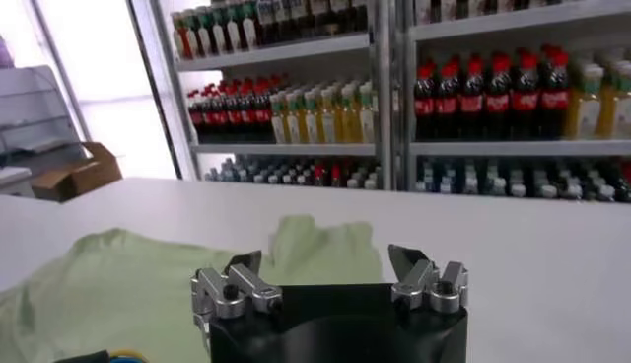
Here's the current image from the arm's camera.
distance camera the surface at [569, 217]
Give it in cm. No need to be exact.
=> 47
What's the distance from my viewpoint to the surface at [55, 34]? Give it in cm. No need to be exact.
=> 248
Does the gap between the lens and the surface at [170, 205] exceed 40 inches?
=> No
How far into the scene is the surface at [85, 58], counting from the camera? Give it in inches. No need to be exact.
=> 97
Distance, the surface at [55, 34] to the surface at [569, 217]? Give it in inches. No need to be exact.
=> 132
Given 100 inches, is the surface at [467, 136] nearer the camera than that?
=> Yes
